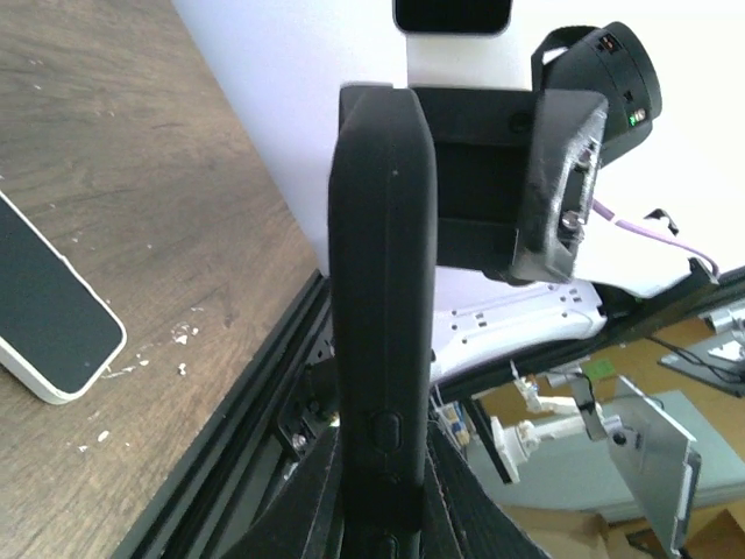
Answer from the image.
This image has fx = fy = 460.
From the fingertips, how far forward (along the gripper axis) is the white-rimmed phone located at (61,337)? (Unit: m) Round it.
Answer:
Approximately 0.16 m
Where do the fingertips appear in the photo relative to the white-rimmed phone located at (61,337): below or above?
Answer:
Below
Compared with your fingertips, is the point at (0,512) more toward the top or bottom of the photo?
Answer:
Bottom
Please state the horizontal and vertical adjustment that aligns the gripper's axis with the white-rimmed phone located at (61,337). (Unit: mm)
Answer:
Left 193 mm, down 73 mm
